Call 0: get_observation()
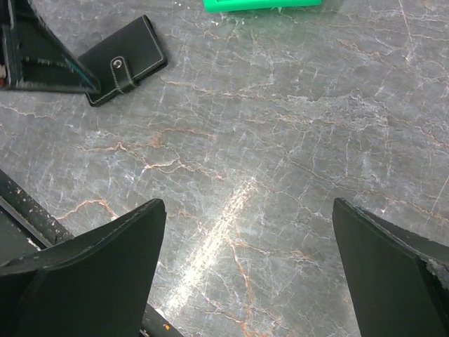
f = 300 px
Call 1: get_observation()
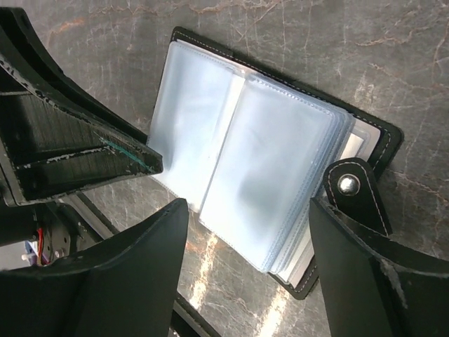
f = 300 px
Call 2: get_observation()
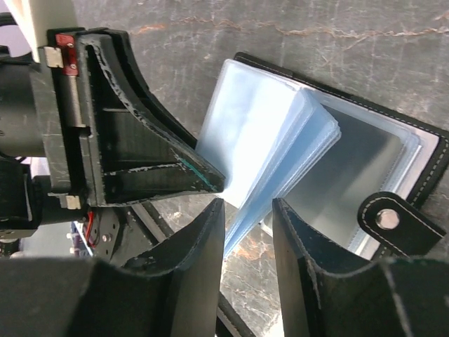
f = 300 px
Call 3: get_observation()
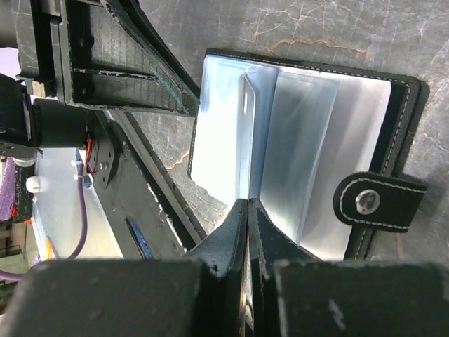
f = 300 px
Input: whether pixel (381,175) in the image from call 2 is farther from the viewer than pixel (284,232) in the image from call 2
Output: Yes
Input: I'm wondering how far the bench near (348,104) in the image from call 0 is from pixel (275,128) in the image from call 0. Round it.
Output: The distance from pixel (275,128) in the image from call 0 to the bench near (348,104) in the image from call 0 is 7 centimetres.
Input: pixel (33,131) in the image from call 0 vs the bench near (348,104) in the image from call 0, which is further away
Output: Measured from the camera, the farther of pixel (33,131) in the image from call 0 and the bench near (348,104) in the image from call 0 is pixel (33,131) in the image from call 0.
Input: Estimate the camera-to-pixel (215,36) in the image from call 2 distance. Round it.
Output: From where the picture was taken, pixel (215,36) in the image from call 2 is about 25 centimetres away.
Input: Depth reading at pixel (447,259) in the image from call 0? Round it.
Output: From the lens, pixel (447,259) in the image from call 0 is about 7 centimetres away.
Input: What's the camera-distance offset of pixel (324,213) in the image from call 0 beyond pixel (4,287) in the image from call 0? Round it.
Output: Relative to pixel (4,287) in the image from call 0, pixel (324,213) in the image from call 0 is further back by 21 centimetres.
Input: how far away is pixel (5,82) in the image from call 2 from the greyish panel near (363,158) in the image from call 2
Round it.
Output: The greyish panel near (363,158) in the image from call 2 and pixel (5,82) in the image from call 2 sit about 20 centimetres from each other.
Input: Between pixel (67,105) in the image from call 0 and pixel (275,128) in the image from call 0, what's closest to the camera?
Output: Between pixel (275,128) in the image from call 0 and pixel (67,105) in the image from call 0, the nearer to the camera turns out to be pixel (275,128) in the image from call 0.
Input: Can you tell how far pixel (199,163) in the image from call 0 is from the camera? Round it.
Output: Looking through the camera, pixel (199,163) in the image from call 0 is about 31 centimetres away.
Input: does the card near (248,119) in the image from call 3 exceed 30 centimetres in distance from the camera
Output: No
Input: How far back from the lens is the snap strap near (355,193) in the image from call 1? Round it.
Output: The range from the camera to the snap strap near (355,193) in the image from call 1 is 13 centimetres.
